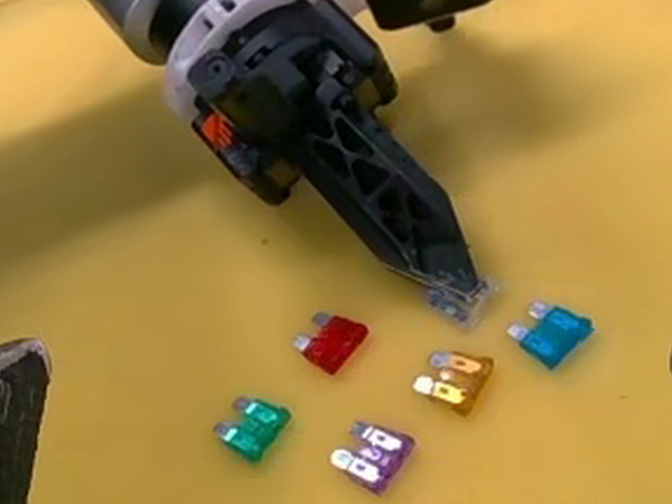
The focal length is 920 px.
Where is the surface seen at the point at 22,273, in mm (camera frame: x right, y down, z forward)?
(-115, 8, 330)

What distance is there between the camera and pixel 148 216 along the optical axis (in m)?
0.34

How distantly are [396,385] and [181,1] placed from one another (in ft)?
0.50

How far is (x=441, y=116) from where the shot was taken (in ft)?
1.10

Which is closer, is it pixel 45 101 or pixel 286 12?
pixel 286 12

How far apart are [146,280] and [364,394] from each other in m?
0.09

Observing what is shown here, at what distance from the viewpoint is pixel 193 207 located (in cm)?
33.2

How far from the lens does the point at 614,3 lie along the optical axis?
356 mm

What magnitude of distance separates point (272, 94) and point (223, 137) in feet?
0.09

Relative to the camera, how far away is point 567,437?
249 mm

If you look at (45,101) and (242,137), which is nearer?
(242,137)

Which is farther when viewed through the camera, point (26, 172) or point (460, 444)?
point (26, 172)

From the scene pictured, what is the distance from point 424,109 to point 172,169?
9.7 cm

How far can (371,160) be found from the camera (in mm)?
285

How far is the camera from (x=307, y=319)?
291mm

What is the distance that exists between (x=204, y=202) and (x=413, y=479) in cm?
13.3

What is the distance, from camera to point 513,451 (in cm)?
25.0

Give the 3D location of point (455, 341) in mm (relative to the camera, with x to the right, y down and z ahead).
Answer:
(35, 27, 275)

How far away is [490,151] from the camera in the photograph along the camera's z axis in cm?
32.1

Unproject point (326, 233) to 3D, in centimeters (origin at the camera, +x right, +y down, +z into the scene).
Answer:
(-0.4, -0.6, 31.2)

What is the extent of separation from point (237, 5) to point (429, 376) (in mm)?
133
